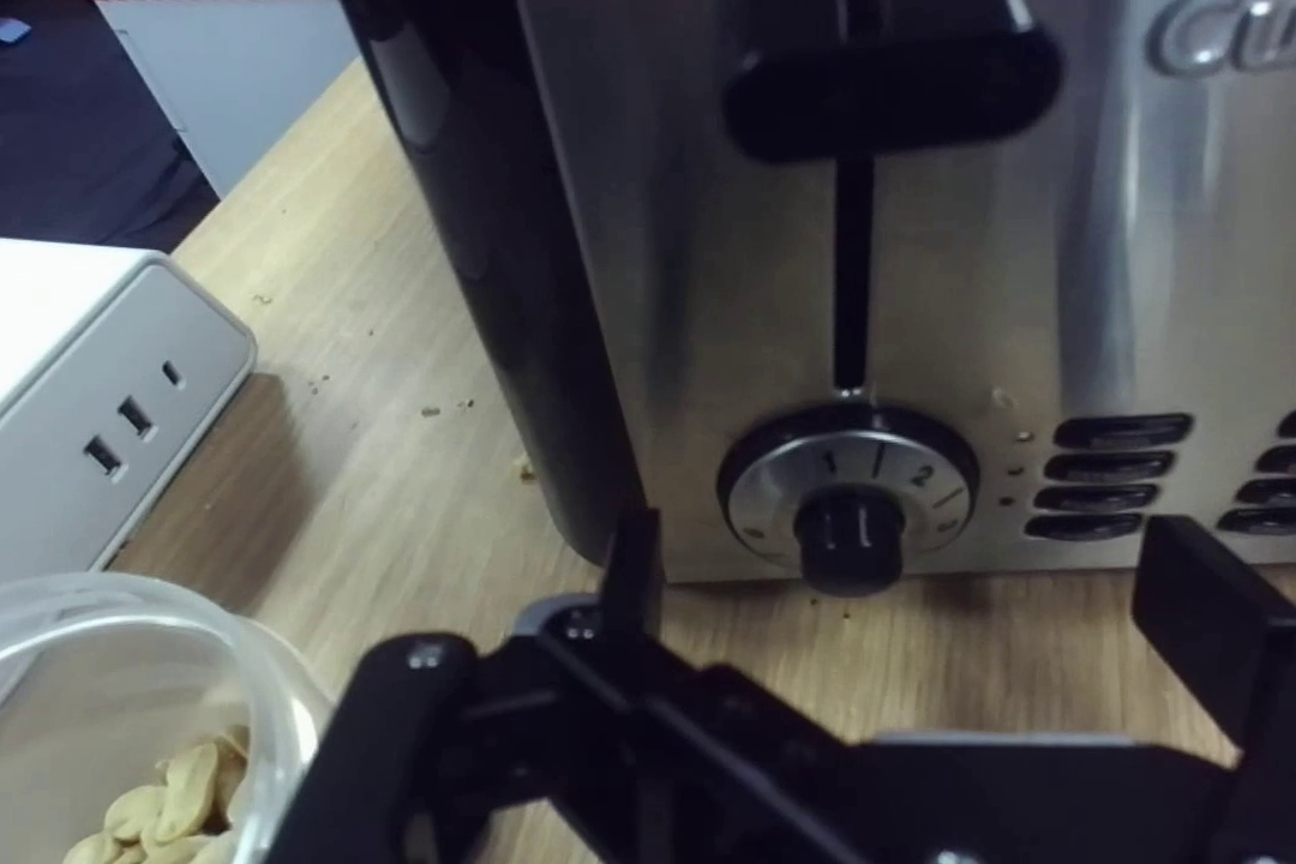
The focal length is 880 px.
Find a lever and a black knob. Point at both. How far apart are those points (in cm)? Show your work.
Lever: pixel (891, 95), depth: about 10.6 cm
Black knob: pixel (852, 541), depth: about 16.0 cm
Offset across the image: about 6.0 cm
Depth offset = 16.0 - 10.6 = 5.4 cm
Total distance = sqrt(offset across the image^2 + depth offset^2) = sqrt(6.0^2 + 5.4^2) = 8.1 cm
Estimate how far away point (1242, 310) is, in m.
0.137
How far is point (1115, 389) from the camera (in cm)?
15.0
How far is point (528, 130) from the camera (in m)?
0.117
